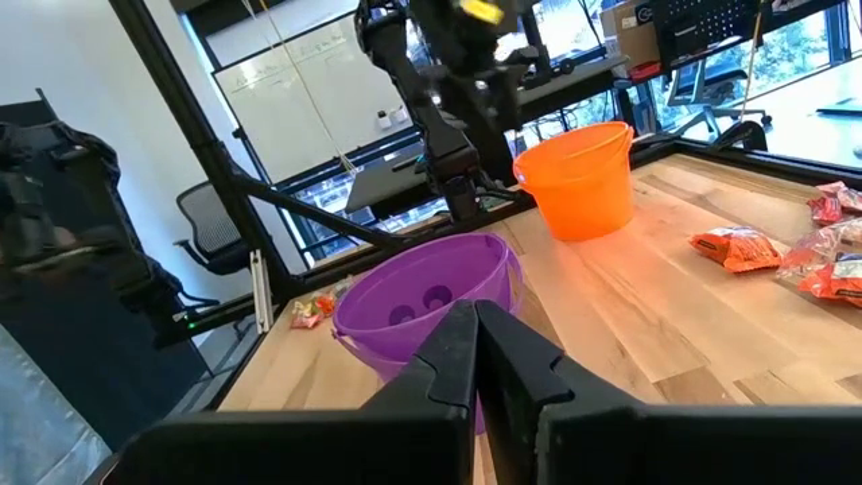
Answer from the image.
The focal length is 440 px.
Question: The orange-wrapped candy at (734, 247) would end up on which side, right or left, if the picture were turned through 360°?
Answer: right

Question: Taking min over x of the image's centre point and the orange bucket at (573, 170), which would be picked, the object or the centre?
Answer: the centre

